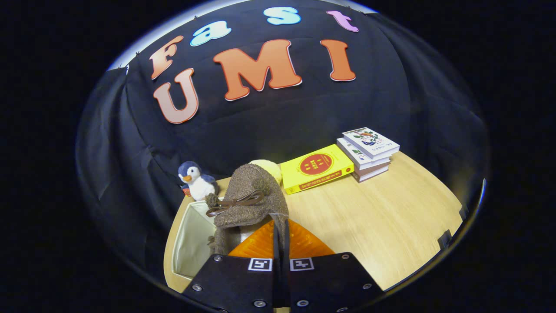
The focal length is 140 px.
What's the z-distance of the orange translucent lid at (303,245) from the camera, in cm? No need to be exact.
Roughly 9 cm.
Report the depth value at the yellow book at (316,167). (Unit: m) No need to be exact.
Around 0.53 m.
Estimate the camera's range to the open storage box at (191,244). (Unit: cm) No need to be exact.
Approximately 24 cm.
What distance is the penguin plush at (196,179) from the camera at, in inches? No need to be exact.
Approximately 20 in.
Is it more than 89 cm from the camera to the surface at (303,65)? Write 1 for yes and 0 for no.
0
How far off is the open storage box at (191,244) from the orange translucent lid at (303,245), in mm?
Roughly 320 mm in a straight line.
